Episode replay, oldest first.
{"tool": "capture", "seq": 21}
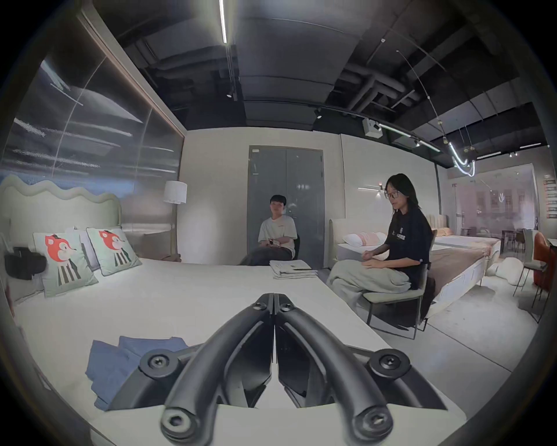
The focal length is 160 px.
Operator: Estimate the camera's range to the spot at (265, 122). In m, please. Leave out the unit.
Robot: 2.80
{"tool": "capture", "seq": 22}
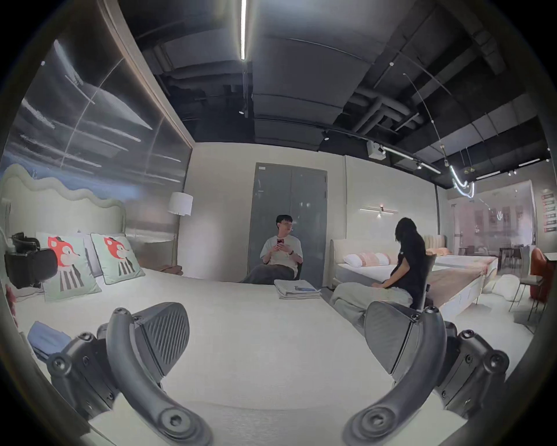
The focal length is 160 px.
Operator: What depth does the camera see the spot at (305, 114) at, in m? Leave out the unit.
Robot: 2.15
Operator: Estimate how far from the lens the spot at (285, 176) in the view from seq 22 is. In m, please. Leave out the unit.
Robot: 3.08
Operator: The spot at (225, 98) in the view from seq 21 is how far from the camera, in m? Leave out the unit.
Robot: 2.81
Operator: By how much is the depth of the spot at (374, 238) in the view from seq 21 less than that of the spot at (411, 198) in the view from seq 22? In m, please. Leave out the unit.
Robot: 0.82
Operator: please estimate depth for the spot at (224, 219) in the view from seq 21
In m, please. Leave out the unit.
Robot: 2.84
